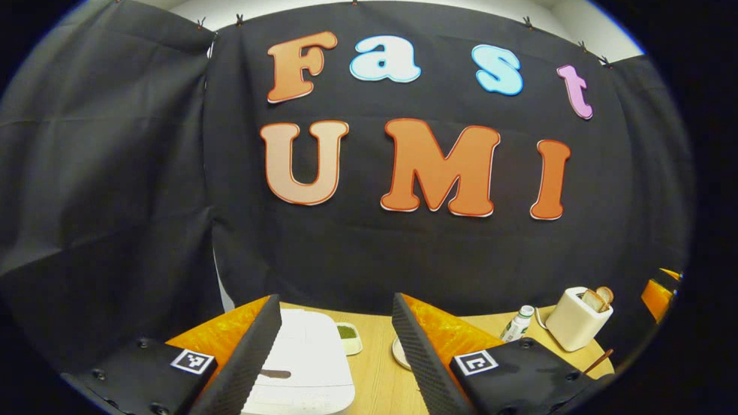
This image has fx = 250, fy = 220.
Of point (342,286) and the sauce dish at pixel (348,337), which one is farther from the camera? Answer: Point (342,286)
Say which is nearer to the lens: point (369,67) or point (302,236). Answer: Point (369,67)
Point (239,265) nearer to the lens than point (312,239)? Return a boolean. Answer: False
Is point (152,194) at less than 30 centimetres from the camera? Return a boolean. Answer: False
